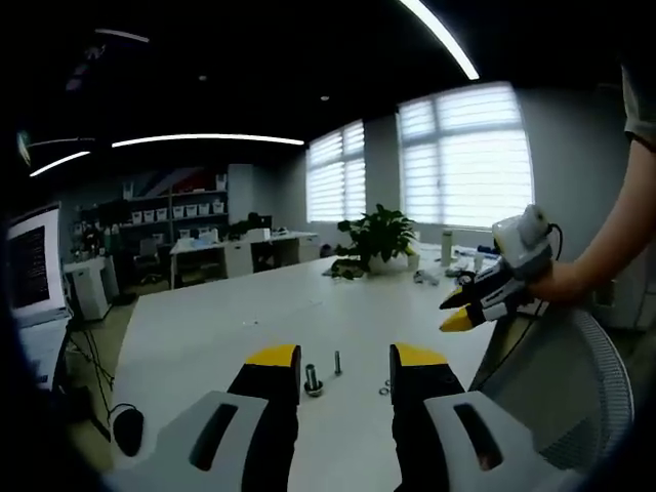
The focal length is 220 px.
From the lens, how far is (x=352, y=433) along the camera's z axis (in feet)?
0.817

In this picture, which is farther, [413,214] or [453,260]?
[413,214]

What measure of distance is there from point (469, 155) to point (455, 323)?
8.201 ft

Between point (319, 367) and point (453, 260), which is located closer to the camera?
point (319, 367)

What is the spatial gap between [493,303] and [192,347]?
67.7 centimetres

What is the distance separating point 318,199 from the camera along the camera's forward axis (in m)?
4.550

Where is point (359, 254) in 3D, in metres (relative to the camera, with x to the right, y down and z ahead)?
(0.075, 0.022, 1.064)

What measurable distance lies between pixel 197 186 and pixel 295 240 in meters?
3.517

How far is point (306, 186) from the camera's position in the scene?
4.755 m

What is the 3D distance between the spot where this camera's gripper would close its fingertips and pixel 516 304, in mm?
234

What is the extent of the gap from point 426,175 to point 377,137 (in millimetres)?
1042

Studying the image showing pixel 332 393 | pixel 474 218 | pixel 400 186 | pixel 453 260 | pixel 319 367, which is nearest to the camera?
pixel 332 393

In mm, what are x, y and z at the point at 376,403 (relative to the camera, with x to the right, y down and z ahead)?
(58, 273, 314)

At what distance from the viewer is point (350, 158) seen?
3.686 meters

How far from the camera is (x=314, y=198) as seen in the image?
15.333 ft

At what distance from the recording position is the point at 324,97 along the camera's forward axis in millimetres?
2427

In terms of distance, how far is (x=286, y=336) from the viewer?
556mm

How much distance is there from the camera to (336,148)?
12.918ft

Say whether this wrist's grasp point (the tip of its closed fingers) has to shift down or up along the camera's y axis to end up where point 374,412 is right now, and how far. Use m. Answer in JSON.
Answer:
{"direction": "down", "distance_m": 0.227}

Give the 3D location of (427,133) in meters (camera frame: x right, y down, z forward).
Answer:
(1.095, -1.517, 2.383)

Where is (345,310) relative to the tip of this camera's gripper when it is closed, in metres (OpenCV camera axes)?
(0.009, 0.155, 0.602)

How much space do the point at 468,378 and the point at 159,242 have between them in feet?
19.666

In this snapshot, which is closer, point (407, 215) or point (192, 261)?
point (407, 215)

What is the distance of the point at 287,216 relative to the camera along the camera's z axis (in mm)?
5636

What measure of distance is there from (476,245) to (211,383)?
98.96 inches

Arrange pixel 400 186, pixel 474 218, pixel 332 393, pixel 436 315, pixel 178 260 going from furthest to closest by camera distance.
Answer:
1. pixel 178 260
2. pixel 400 186
3. pixel 474 218
4. pixel 436 315
5. pixel 332 393

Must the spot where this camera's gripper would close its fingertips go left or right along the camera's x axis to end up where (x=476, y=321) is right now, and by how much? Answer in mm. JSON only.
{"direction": "right", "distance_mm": 176}
